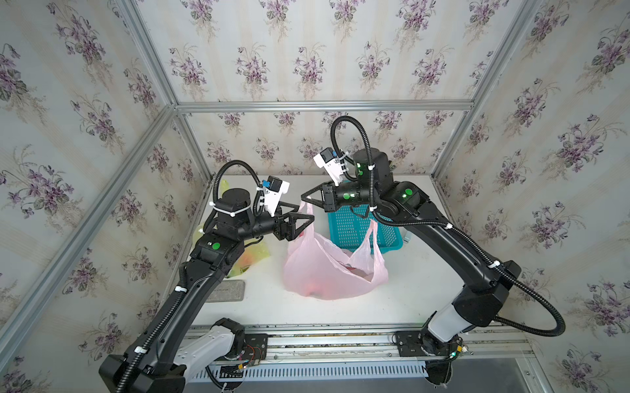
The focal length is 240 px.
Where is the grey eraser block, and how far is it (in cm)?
(232, 290), 82.0 cm
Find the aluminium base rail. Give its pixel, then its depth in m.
(289, 345), 0.755 m
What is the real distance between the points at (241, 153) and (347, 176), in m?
0.740
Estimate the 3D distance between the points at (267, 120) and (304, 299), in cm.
73.8
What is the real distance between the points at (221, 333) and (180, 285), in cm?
24.9
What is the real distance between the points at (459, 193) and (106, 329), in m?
1.362
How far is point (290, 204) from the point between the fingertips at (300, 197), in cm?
5.1
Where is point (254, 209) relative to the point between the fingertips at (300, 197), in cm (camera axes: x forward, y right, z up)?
-7.6, -9.8, -2.8
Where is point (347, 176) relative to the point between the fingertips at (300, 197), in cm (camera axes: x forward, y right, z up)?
-4.4, 11.5, 5.0
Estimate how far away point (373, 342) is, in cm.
76.0
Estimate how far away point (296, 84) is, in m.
0.927
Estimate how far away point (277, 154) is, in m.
1.165
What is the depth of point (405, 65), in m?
0.884
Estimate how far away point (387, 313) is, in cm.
82.2
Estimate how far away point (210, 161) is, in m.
1.186
